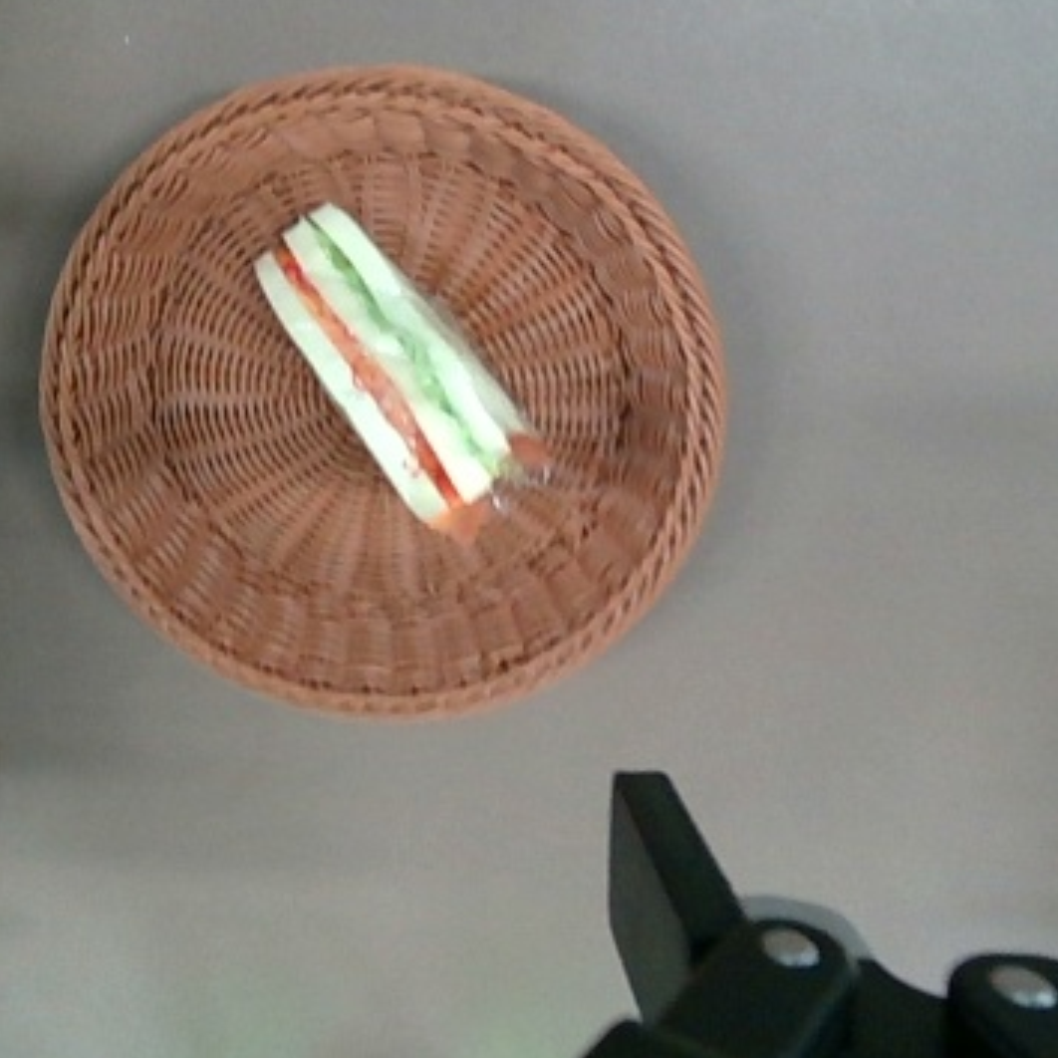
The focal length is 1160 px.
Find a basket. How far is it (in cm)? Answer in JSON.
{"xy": [225, 497], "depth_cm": 55.4}
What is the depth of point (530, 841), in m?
0.627
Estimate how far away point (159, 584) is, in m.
0.533
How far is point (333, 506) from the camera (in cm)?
55.2
